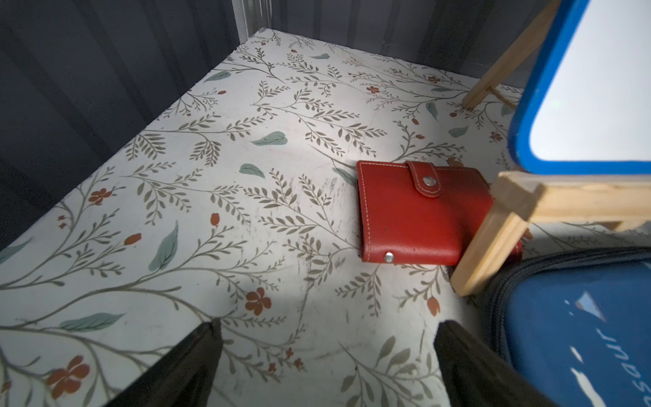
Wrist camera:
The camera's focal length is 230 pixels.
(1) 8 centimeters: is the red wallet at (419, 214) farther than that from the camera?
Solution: yes
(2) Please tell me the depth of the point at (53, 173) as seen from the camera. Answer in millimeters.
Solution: 170 millimeters
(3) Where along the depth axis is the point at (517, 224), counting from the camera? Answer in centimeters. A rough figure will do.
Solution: 11 centimeters
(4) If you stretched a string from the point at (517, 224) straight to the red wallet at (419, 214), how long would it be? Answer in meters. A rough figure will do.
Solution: 0.05 meters
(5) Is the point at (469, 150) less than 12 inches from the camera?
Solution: yes
